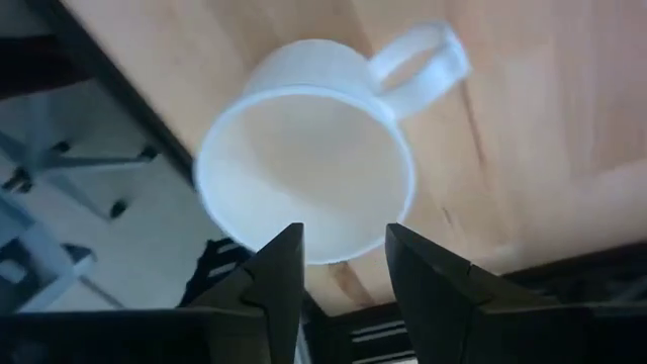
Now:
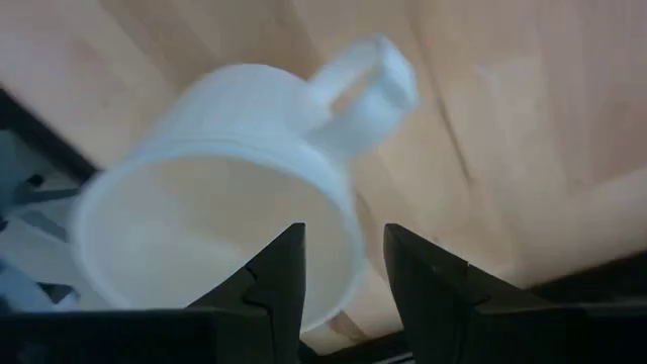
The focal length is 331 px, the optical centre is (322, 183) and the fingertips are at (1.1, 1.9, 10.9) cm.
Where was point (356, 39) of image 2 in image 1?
[400, 28]
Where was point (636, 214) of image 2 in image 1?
[631, 206]
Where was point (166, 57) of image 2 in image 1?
[239, 33]
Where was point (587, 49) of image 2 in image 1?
[596, 48]
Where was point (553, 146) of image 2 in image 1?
[560, 135]
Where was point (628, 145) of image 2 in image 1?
[628, 140]
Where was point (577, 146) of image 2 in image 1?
[582, 137]
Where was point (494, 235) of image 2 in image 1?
[500, 214]
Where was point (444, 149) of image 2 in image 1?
[462, 128]
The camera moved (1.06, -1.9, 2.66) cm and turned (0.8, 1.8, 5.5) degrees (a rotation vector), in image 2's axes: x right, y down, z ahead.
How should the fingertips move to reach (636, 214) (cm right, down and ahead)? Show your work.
Match in image 1: (631, 206)
Lens distortion: small
Corrected for the turn = (631, 206) rotated by (-0.8, -1.8, -5.5) degrees = (613, 182)
Shift in y = 182 - 214 = -32 px
Pixels from centre = 182 - 183 = -1 px
Depth = (focal length * move down - pixels from centre * move ahead) / shift = (331 * (-1.9) - (-1) * 2.66) / (-32) = (-628.9 - (-2.66)) / (-32) = -626.24 / (-32) = 19.6 cm
Right of the camera ~ 18.9 cm
Down from the camera ~ 1.9 cm
From the fingertips = (right, down, depth) - fingertips = (18.9, 1.9, 19.6) - (1.1, 1.9, 10.9) = (17.8, 0.0, 8.7) cm
Between the fingers? no
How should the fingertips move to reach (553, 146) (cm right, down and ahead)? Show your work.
Match in image 1: (560, 135)
Lens distortion: small
Corrected for the turn = (560, 135) rotated by (-0.8, -1.8, -5.5) degrees = (539, 119)
Shift in y = 119 - 146 = -27 px
Pixels from centre = 119 - 183 = -64 px
Depth = (focal length * move down - pixels from centre * move ahead) / shift = (331 * (-1.9) - (-64) * 2.66) / (-27) = (-628.9 - (-170.24)) / (-27) = -458.66 / (-27) = 17.0 cm
Right of the camera ~ 12.1 cm
Down from the camera ~ -1.9 cm
From the fingertips = (right, down, depth) - fingertips = (12.1, -1.9, 17.0) - (1.1, 1.9, 10.9) = (11.0, -3.8, 6.1) cm
Between the fingers? no
